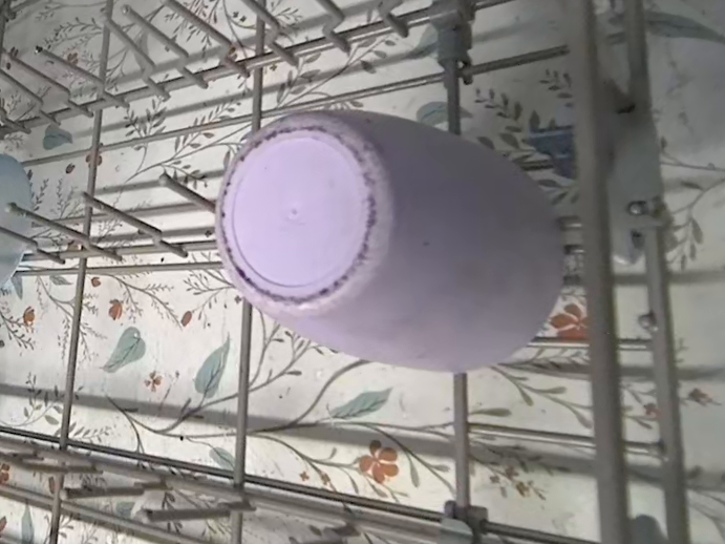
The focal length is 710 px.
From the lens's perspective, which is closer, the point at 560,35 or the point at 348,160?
the point at 348,160

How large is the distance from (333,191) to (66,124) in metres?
0.330

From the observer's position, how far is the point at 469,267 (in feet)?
0.701

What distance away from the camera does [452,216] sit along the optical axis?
20.5 cm

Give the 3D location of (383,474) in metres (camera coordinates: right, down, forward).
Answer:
(0.004, 0.077, 0.328)

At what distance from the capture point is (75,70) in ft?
1.451

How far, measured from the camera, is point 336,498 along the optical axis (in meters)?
0.331

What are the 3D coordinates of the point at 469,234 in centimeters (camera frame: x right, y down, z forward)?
(2.5, -1.0, 21.1)

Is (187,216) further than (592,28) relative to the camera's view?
Yes

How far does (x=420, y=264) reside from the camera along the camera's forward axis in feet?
0.643

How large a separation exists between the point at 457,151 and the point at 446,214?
0.027 m

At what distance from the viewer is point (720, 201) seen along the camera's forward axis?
305 mm

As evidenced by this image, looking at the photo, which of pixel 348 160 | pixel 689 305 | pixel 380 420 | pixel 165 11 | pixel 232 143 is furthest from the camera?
pixel 165 11

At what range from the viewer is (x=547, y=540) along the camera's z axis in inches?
11.96

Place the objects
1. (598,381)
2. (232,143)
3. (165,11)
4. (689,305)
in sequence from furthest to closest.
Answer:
(165,11), (232,143), (689,305), (598,381)

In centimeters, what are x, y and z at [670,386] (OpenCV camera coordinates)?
(7.0, 2.5, 22.3)

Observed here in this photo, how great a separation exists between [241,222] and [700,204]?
17.6 centimetres

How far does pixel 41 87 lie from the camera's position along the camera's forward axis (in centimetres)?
47.1

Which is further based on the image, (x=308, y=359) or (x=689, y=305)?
(x=308, y=359)

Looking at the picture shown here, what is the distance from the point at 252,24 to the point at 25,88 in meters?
0.179

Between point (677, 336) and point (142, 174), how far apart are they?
260mm

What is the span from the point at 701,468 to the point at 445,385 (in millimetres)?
79

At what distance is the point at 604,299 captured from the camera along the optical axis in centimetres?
15.3
